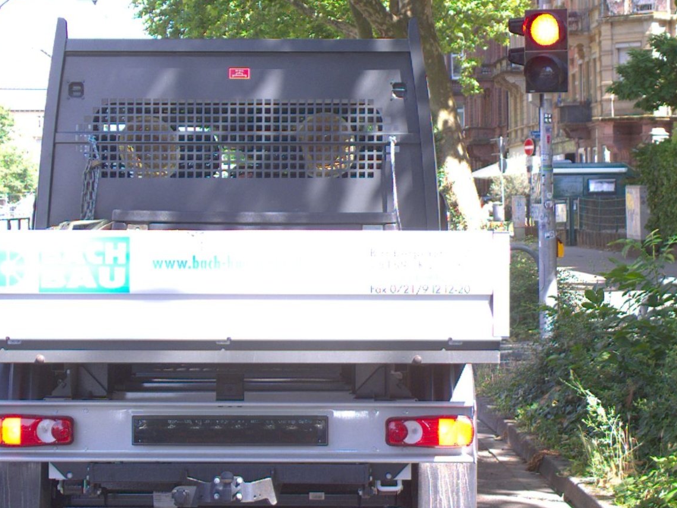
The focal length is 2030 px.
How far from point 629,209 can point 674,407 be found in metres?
43.6

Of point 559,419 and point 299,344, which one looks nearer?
point 299,344

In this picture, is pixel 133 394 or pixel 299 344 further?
pixel 133 394

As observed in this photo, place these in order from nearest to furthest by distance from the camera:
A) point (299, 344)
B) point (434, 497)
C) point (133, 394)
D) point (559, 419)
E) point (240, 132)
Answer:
point (299, 344)
point (434, 497)
point (133, 394)
point (240, 132)
point (559, 419)

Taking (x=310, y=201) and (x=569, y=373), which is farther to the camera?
(x=569, y=373)

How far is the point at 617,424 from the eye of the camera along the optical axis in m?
9.98

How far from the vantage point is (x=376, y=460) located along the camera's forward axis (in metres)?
7.96

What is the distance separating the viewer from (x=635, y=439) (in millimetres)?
11281

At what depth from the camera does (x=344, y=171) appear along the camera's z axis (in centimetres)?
1006

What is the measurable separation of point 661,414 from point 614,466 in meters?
0.82

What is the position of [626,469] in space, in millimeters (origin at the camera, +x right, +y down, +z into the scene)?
(1415, 1050, 10058)

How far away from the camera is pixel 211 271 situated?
24.6ft

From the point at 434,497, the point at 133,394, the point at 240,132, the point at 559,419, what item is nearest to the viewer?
the point at 434,497

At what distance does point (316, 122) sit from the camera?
995 cm

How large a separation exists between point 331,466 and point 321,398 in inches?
51.3

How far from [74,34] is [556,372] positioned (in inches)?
185

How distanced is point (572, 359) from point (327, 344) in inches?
231

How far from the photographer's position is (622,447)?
37.0ft

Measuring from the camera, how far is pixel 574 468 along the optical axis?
10.8 m

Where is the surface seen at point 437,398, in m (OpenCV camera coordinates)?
(0.40, 0.58, 8.24)

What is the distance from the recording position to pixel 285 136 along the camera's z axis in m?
9.89

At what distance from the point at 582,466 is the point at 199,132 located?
9.16ft

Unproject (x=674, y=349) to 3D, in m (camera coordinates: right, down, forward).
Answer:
(1.90, 0.54, 11.55)
